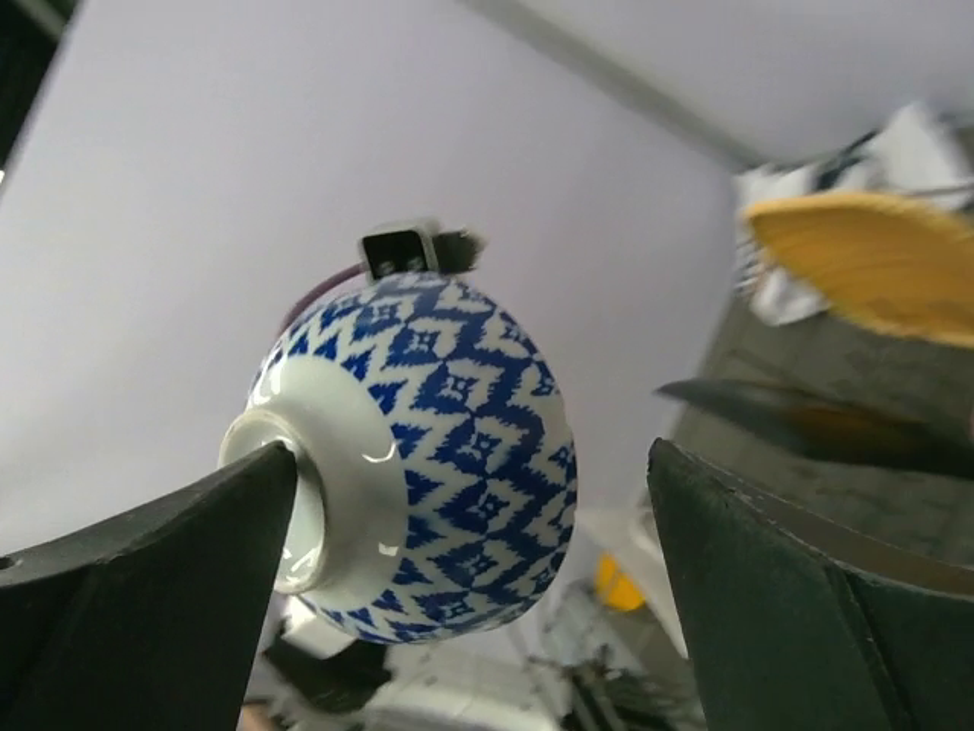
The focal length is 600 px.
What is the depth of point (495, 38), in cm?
82.5
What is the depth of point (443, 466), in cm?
14.0
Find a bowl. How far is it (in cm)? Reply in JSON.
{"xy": [414, 404], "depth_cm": 14.0}
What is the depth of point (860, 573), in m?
0.072
